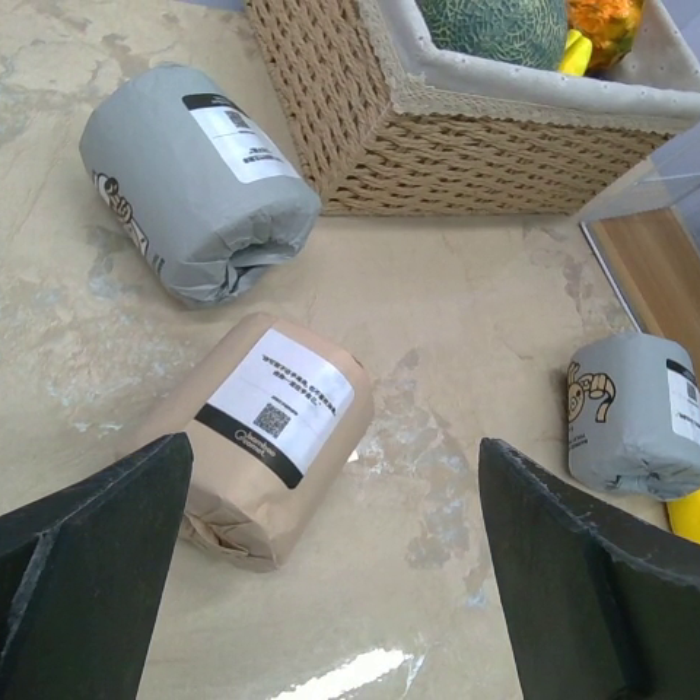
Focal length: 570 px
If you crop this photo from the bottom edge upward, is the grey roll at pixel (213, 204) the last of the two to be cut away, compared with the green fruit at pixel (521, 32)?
no
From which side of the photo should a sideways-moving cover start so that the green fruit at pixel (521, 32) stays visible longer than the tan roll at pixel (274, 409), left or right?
left
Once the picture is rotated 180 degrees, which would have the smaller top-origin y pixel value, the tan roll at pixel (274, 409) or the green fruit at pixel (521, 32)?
the tan roll
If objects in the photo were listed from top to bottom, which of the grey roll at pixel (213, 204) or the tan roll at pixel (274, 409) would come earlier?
the grey roll
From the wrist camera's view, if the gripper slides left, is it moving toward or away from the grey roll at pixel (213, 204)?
toward
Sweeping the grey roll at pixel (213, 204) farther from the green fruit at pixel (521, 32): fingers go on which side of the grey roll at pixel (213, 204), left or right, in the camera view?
right
